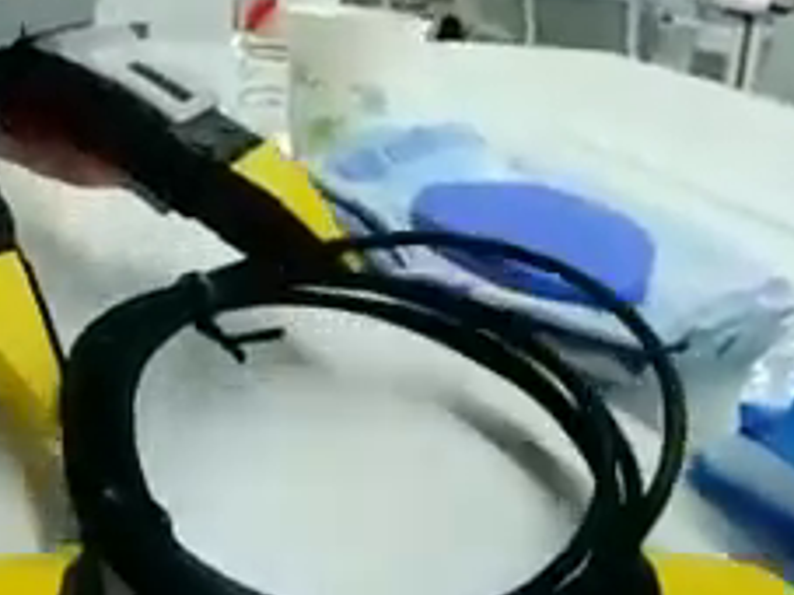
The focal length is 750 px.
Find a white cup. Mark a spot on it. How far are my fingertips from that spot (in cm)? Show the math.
Where the fingertips would meet: at (408, 531), depth ≈ 12.8 cm
White cup: at (355, 57), depth ≈ 34.6 cm
Forward = object depth - fingertip depth = 34.6 - 12.8 = 21.8 cm
Right of the fingertips ≈ -0.7 cm
Down from the fingertips ≈ -13.6 cm
Distance = √(forward² + right² + down²) = √(21.8² + (-0.7)² + (-13.6)²) = 25.7 cm
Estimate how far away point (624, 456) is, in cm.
15.4
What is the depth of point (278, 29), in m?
0.392
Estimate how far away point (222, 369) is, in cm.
20.8
